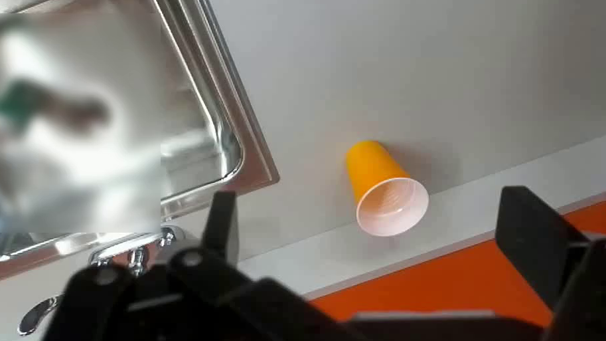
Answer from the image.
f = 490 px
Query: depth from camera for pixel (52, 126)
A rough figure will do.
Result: 697 mm
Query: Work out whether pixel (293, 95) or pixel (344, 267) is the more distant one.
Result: pixel (344, 267)
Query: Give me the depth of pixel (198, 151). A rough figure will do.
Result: 754 mm
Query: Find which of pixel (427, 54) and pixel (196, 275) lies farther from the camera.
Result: pixel (427, 54)
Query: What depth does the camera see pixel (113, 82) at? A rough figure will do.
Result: 678 mm
